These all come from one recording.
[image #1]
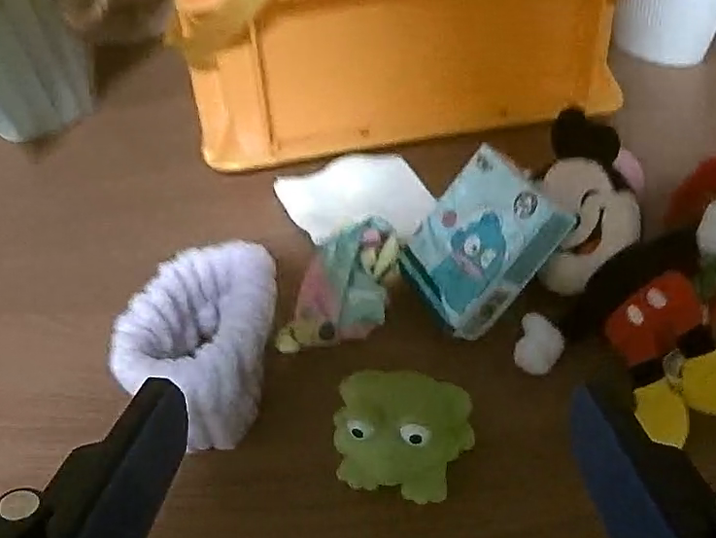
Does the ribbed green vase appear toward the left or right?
Left
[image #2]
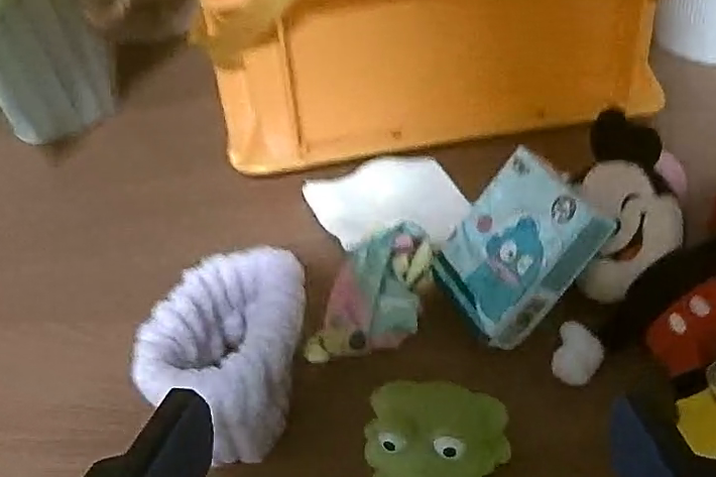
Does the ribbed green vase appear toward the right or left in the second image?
Left
